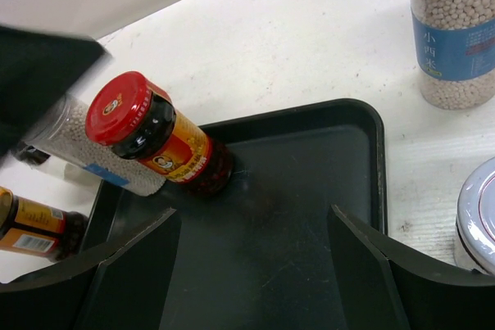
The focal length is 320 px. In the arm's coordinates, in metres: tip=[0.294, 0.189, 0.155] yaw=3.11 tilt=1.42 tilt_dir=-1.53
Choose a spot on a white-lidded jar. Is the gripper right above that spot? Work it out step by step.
White-lidded jar: at (490, 205)
Going straight down, the gripper lands at: (339, 272)
Offset right in the picture ≈ 0.097 m
Offset up in the picture ≈ -0.001 m
Picture right, in the arm's axes = (cos(yaw), sin(yaw)) = (cos(3.11), sin(3.11)) = (-1.000, 0.032)
Picture up, in the arm's axes = (-sin(yaw), cos(yaw)) = (-0.032, -1.000)
Move = offset right * picture right + offset up * picture up = 0.097 * (-1.000, 0.032) + (-0.001) * (-0.032, -1.000) = (-0.097, 0.004) m
Goal = tip + move = (0.294, 0.189) + (-0.097, 0.004) = (0.197, 0.193) m
Length of the move = sqrt((-0.097)^2 + 0.004^2) = 0.097 m
Lined up (within 0.02 m)? 0.097 >= 0.02, so no
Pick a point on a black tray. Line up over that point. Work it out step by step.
Black tray: at (252, 300)
Going straight down, the gripper lands at: (339, 272)
Offset right in the picture ≈ -0.080 m
Offset up in the picture ≈ -0.014 m
Picture right, in the arm's axes = (cos(yaw), sin(yaw)) = (cos(3.11), sin(3.11)) = (-1.000, 0.032)
Picture up, in the arm's axes = (-sin(yaw), cos(yaw)) = (-0.032, -1.000)
Move = offset right * picture right + offset up * picture up = -0.080 * (-1.000, 0.032) + (-0.014) * (-0.032, -1.000) = (0.080, 0.011) m
Goal = tip + move = (0.294, 0.189) + (0.080, 0.011) = (0.374, 0.200) m
Length of the move = sqrt(0.080^2 + 0.011^2) = 0.081 m
Lined up before the move (within 0.02 m)? 0.081 >= 0.02, so no
